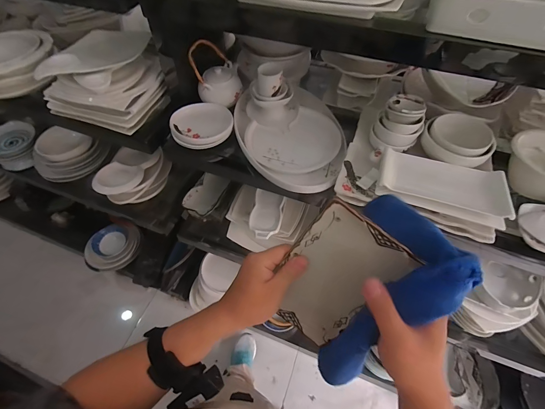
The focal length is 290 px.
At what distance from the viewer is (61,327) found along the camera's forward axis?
63.99 inches

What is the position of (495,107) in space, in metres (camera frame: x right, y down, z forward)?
(0.615, -0.266, 0.828)

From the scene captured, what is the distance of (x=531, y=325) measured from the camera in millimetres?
849

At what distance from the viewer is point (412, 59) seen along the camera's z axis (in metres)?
0.803

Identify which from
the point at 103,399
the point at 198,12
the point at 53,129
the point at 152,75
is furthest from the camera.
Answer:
the point at 198,12

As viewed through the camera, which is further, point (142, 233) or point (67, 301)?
point (67, 301)

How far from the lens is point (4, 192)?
1886 millimetres

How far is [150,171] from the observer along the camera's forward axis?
109.5 cm

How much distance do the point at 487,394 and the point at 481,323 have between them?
0.649m

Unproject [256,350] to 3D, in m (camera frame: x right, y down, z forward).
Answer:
(-0.080, 0.706, 1.380)

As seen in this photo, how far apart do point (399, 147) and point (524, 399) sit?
108.9cm

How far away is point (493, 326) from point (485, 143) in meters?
0.483

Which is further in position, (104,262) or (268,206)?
(104,262)

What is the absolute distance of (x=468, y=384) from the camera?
116.0 centimetres

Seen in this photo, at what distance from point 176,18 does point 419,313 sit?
1.764 m

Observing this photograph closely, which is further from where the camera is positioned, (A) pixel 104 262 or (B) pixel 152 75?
(A) pixel 104 262

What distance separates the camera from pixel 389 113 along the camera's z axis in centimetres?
70.3

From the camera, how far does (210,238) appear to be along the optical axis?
3.874 ft

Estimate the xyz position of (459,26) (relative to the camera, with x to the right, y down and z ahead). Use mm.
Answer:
(289, -275, 465)

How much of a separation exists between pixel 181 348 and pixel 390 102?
69.3 centimetres

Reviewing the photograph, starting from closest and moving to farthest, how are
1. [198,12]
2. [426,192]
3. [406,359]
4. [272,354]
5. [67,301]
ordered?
[406,359], [426,192], [272,354], [198,12], [67,301]

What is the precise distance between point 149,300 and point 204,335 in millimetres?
1404

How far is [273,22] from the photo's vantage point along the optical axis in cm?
153.8
